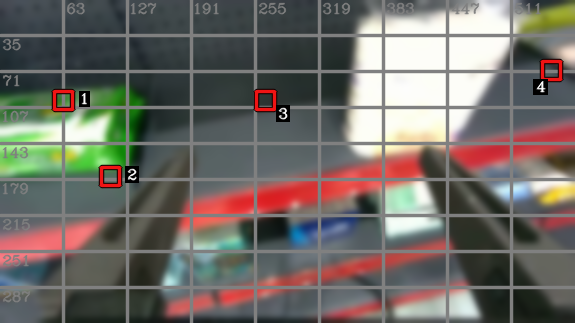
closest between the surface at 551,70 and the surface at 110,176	The surface at 110,176
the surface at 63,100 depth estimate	396 mm
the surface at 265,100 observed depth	483 mm
